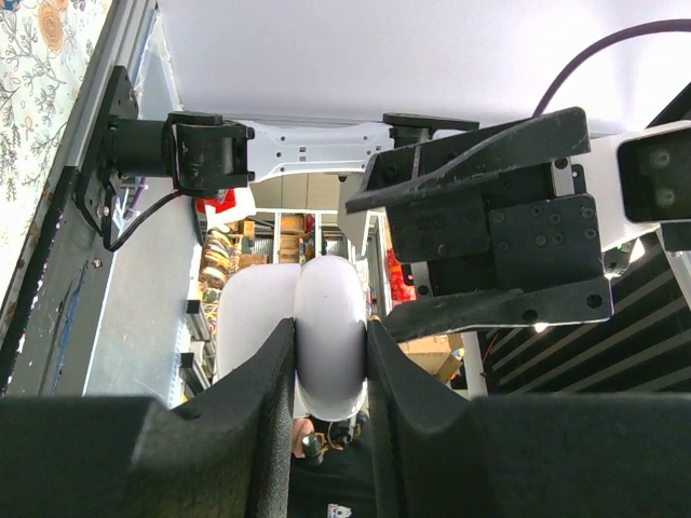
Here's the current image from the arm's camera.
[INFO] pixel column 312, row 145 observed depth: 0.54 meters.
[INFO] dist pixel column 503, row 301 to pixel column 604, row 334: 3.41 meters.
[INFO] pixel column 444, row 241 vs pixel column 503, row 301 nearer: Pixel column 503, row 301.
